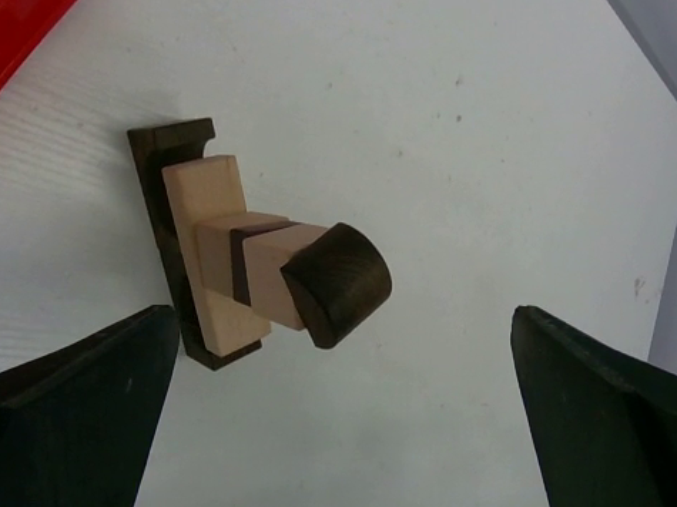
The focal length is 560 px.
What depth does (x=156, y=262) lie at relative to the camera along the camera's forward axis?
28.4 cm

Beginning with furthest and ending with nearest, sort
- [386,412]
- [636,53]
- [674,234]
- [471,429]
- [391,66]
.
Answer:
[674,234] → [636,53] → [471,429] → [386,412] → [391,66]

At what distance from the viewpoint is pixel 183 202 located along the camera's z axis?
0.805 feet

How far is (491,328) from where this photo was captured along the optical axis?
506 millimetres

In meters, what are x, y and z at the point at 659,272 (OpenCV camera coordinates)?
(0.460, 0.027, 0.767)

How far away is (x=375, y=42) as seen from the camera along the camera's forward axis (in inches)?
14.26

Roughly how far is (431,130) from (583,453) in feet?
1.108

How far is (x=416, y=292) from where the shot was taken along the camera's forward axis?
429 millimetres

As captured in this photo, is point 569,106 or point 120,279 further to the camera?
point 569,106

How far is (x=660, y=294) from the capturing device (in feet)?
2.560

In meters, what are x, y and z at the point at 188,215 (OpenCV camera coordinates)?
(-0.065, -0.017, 0.247)

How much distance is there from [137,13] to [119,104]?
0.143 feet

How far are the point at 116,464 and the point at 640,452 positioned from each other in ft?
0.327

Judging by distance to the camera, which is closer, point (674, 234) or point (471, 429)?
point (471, 429)

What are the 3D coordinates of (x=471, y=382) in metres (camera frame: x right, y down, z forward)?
(0.120, 0.116, 0.495)

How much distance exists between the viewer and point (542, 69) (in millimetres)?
502

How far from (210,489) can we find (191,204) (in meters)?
0.176

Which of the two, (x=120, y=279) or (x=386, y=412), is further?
(x=386, y=412)

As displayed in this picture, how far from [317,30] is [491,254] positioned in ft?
0.840

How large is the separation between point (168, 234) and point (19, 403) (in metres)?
0.188

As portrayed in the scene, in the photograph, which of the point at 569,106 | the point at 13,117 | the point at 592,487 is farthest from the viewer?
the point at 569,106

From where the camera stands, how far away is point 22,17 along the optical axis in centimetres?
20.2

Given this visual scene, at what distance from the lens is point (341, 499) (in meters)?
0.401
